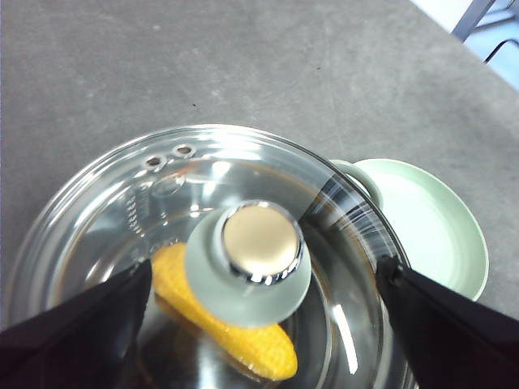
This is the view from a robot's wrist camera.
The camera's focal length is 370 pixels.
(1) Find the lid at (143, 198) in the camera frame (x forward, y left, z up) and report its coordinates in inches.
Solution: (10.7, 3.5, -0.1)
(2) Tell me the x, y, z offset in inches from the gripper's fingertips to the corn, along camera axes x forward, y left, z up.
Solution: (4.9, 0.0, -3.2)
